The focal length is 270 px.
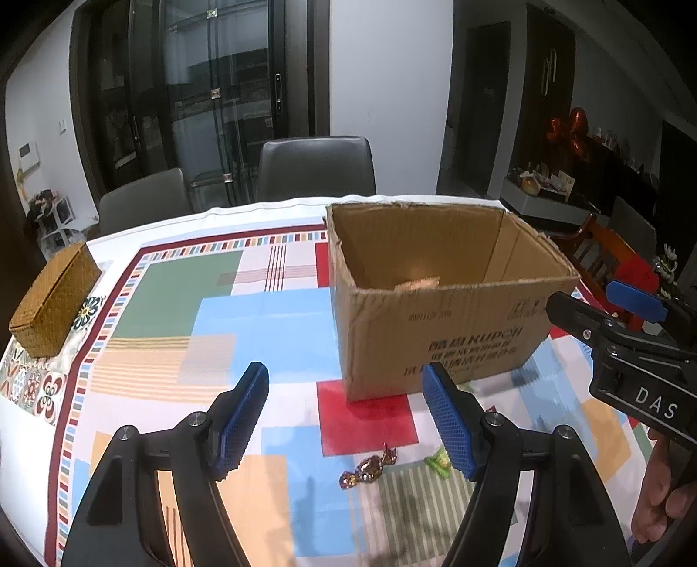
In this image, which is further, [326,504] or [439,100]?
[439,100]

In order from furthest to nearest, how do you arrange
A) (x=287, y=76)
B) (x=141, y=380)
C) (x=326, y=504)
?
(x=287, y=76), (x=141, y=380), (x=326, y=504)

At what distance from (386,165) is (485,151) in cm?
193.6

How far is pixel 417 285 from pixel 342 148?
653 millimetres

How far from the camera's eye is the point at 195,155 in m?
1.193

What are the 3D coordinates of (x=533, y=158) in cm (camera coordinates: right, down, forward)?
(180.9, -132.3, 184.6)

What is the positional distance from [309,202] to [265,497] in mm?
593

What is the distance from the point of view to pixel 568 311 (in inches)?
4.02

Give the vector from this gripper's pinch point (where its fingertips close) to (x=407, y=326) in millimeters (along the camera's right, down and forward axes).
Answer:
(44, -14, 56)

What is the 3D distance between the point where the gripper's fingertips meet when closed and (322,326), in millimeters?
214

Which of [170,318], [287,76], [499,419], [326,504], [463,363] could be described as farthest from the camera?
[287,76]

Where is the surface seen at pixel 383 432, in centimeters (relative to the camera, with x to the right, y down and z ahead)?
(3.8, 13.7, 24.3)

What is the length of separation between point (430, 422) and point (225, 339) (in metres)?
0.268

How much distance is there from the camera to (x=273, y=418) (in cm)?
25.3

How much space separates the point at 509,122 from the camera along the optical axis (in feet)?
5.816

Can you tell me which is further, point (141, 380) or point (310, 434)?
point (141, 380)

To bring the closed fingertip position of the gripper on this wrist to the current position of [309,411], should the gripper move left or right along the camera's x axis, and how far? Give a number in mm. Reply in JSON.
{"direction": "left", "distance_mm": 37}

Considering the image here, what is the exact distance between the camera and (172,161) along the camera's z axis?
116.8cm

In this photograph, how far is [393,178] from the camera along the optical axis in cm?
131.6

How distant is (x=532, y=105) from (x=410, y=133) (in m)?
1.649

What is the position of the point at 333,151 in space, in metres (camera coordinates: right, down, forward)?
(-0.037, -0.474, 0.784)

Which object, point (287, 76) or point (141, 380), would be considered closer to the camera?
point (141, 380)

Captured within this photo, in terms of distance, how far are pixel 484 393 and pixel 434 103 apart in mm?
1339

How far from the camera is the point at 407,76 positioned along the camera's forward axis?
0.921 m

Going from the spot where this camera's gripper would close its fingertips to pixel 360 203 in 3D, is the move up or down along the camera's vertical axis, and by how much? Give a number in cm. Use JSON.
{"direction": "up", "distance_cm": 13.3}

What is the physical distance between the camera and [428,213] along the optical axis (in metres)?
0.285

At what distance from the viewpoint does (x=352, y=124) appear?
1.092m
